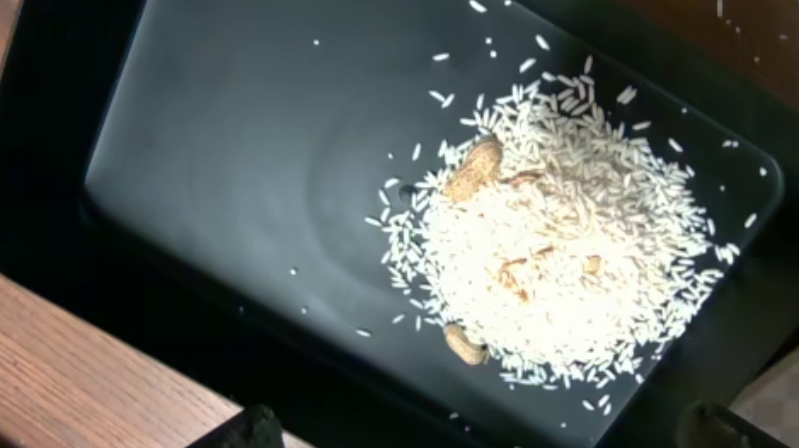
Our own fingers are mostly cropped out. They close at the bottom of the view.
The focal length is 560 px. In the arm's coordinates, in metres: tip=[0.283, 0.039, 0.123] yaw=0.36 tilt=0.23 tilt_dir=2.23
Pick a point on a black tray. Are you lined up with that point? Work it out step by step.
Black tray: at (196, 324)
Spot straight below the gripper: (495, 251)
Gap right in the image ≈ -0.123 m
Gap up in the image ≈ -0.034 m
Image right, in the arm's axes = (cos(yaw), sin(yaw)) = (cos(0.36), sin(0.36)) = (0.936, 0.352)
Image up, in the arm's axes = (-sin(yaw), cos(yaw)) = (-0.352, 0.936)
Move = gap right · image right + gap up · image up = -0.123 · (0.936, 0.352) + (-0.034) · (-0.352, 0.936) = (-0.103, -0.075) m
New position = tip + move = (0.283, 0.039) + (-0.103, -0.075) = (0.180, -0.036) m
Distance to move = √((-0.103)² + (-0.075)²) = 0.127 m
Lined up (within 0.02 m)? 0.127 ≥ 0.02, so no
